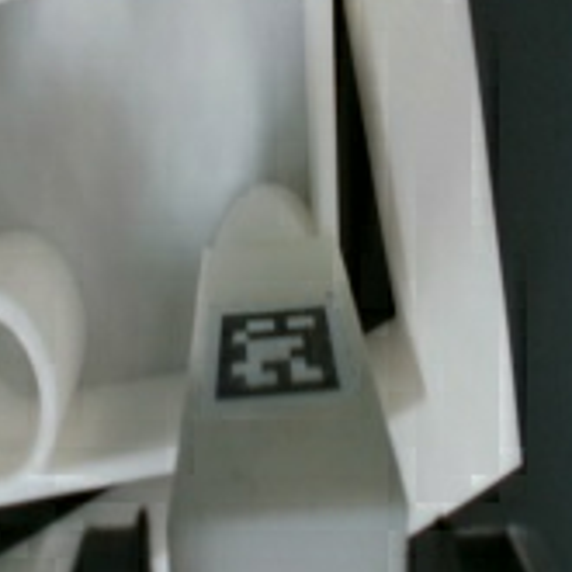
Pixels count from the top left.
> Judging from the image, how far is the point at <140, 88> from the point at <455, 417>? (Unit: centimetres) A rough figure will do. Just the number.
10
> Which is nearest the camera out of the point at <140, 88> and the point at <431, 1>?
point at <431, 1>
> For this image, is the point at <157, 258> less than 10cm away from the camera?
no
